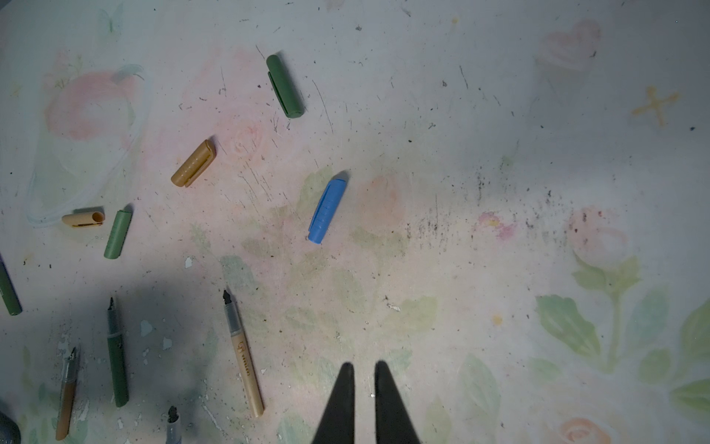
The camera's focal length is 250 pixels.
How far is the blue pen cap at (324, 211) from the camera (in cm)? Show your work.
True size ≈ 5.8 cm
Opposite edges: (311, 241), (339, 179)
Size in the image = sqrt((339 - 311)^2 + (241 - 179)^2) = 68 px
Depth = focal length * true size / size in the image = 250 * 5.8 / 68 = 21.3 cm
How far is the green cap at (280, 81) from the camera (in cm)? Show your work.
True size ≈ 6.1 cm
Opposite edges: (269, 56), (297, 117)
Size in the image = sqrt((297 - 269)^2 + (117 - 56)^2) = 67 px
Depth = focal length * true size / size in the image = 250 * 6.1 / 67 = 22.8 cm
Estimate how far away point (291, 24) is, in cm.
23.7
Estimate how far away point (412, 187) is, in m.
0.212
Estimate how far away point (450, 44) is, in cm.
20.2
